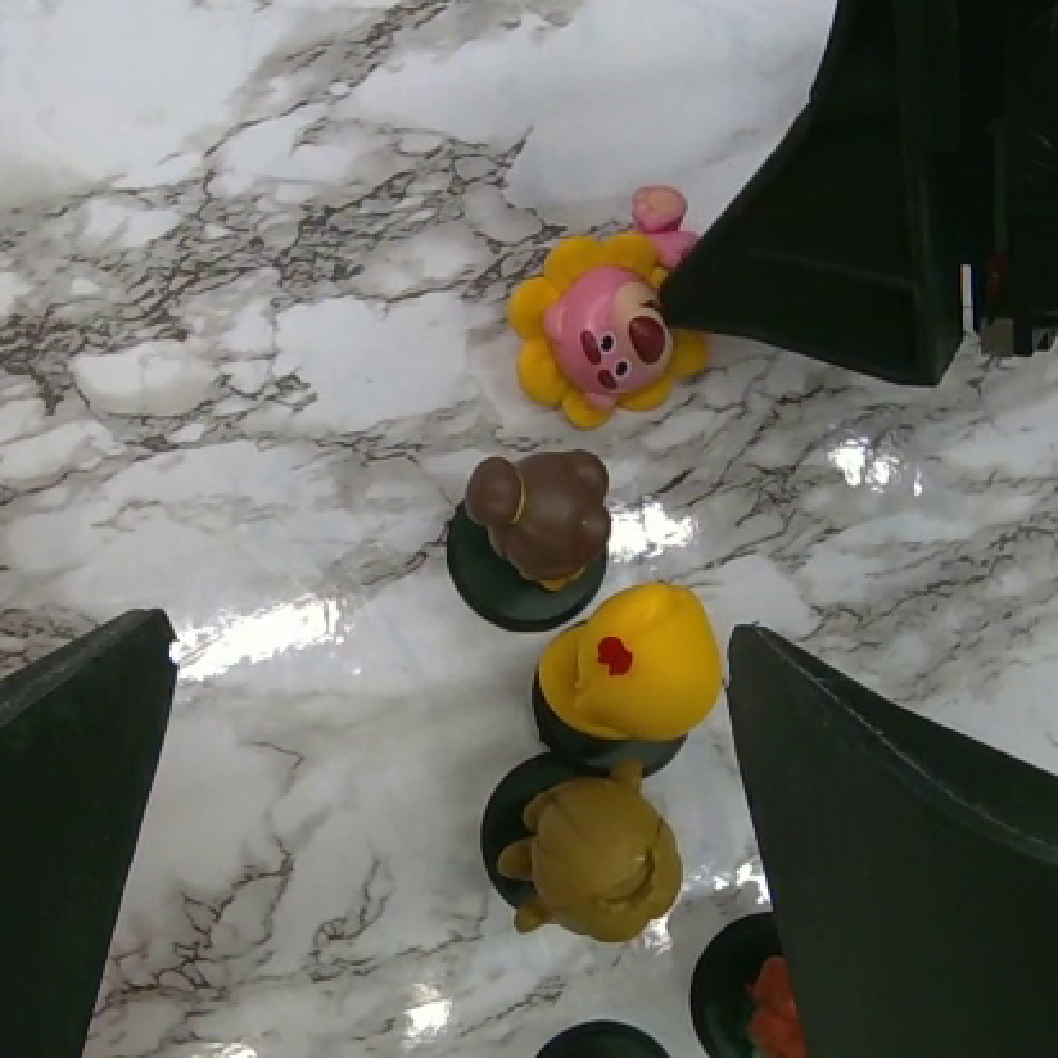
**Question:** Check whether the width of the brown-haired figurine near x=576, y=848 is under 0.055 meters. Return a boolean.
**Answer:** true

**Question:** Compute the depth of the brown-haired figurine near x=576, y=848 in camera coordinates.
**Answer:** Somewhere near 23.3 centimeters.

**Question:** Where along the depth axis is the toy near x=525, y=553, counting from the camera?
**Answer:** 24.7 centimeters, roughly.

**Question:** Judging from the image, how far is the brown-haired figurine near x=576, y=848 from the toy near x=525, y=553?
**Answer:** Somewhere around 7.0 centimeters.

